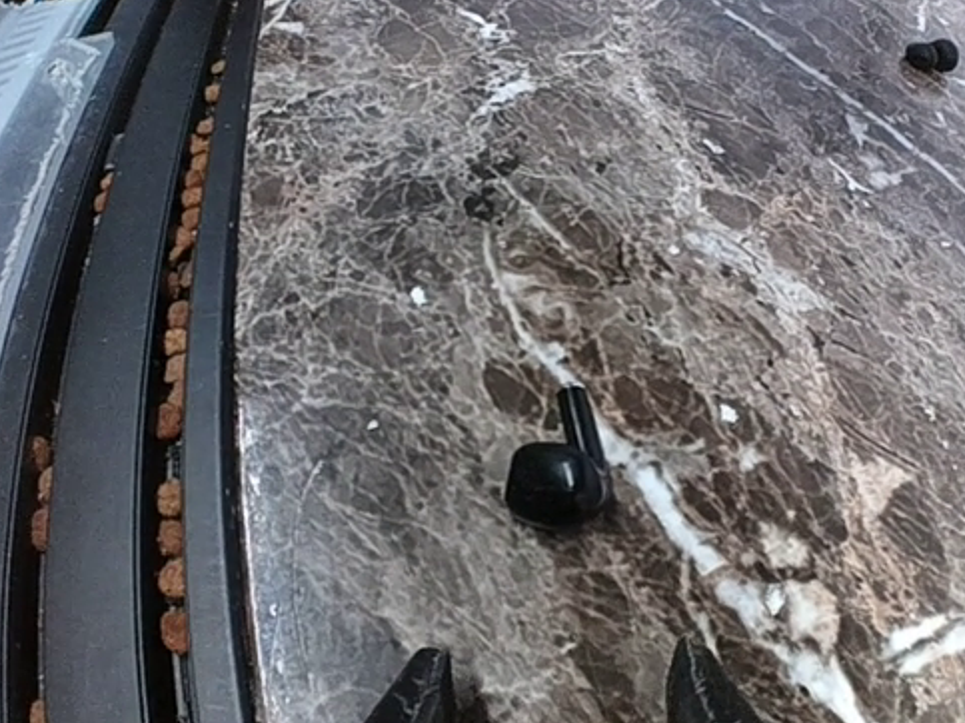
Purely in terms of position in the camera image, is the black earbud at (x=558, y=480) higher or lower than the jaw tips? higher
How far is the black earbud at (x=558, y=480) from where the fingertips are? approximately 3.3 centimetres
